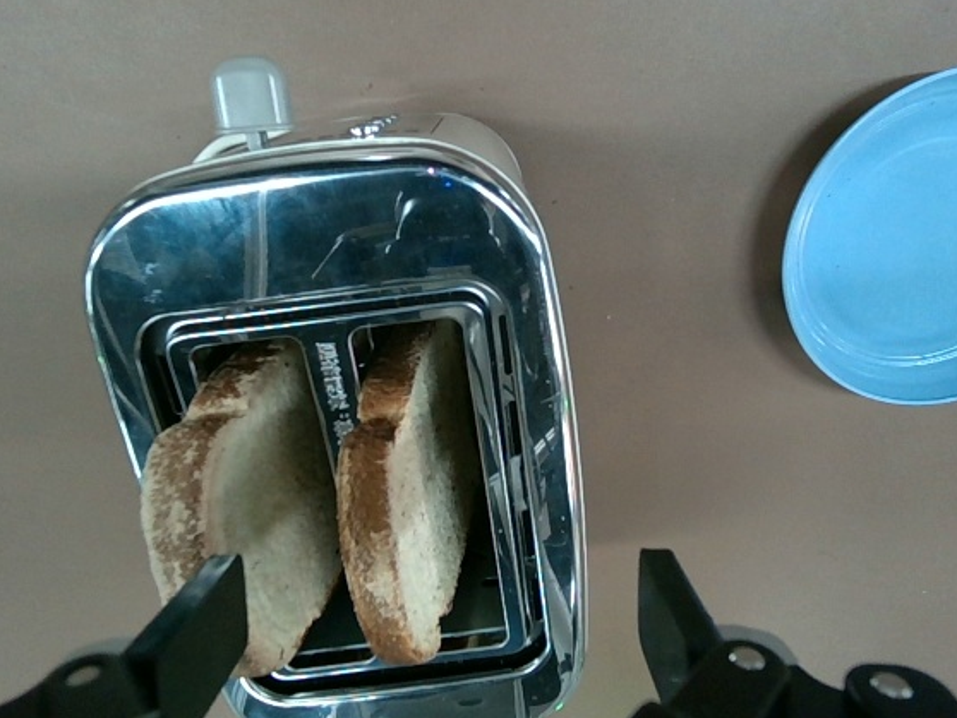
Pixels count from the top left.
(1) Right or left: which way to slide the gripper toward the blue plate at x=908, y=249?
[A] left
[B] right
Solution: B
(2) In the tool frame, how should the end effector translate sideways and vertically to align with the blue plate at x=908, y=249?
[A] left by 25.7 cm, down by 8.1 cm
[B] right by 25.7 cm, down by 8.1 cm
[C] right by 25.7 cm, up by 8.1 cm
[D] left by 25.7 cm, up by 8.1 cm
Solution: C
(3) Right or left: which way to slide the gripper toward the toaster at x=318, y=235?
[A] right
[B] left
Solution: B
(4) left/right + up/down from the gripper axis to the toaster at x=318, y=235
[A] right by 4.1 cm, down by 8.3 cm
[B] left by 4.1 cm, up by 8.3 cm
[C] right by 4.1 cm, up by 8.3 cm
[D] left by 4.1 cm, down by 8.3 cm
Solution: B
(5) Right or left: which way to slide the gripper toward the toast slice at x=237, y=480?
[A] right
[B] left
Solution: B
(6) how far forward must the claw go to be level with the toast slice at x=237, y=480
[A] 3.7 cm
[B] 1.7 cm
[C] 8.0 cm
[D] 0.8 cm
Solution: A
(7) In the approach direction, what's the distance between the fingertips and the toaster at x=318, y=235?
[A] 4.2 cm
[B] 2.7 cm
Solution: A
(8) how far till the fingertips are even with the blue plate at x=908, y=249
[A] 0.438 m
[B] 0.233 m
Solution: B
